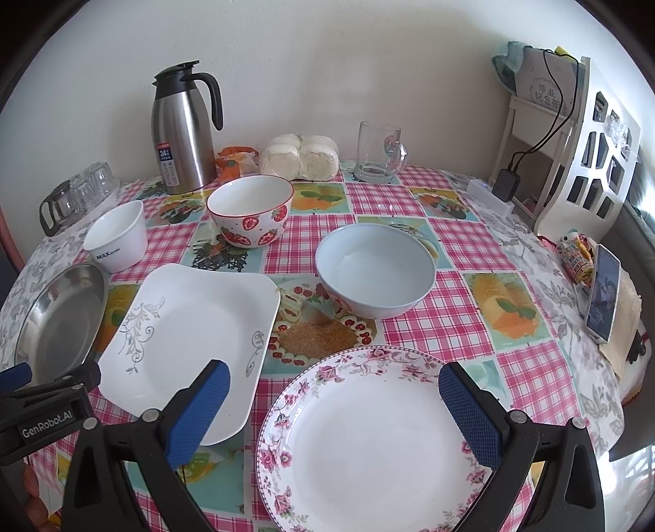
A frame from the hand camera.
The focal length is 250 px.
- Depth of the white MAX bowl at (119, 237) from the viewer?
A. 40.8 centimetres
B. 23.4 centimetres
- B
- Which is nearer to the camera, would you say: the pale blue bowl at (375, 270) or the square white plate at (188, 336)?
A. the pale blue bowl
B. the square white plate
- B
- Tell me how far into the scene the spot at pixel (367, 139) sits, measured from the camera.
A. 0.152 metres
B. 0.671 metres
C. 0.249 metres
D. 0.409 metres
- D
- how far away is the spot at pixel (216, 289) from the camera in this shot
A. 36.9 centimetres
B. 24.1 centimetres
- B
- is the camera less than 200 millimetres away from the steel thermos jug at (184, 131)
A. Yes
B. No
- B
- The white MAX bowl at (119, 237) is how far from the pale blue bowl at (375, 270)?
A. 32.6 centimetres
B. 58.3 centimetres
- A
